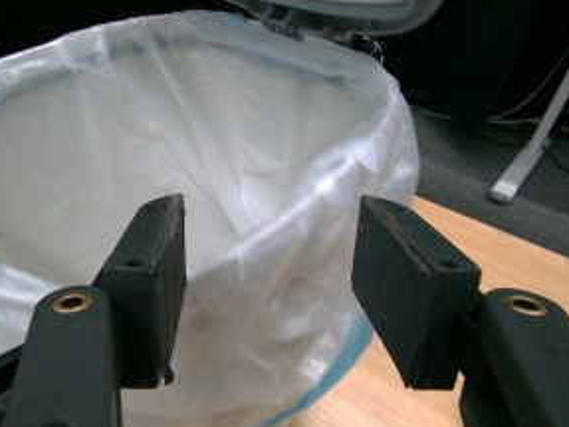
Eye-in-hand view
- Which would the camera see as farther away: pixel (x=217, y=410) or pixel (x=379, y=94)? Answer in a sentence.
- That's pixel (x=379, y=94).
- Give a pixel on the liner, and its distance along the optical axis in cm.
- (x=141, y=165), 30 centimeters
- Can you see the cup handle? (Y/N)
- N
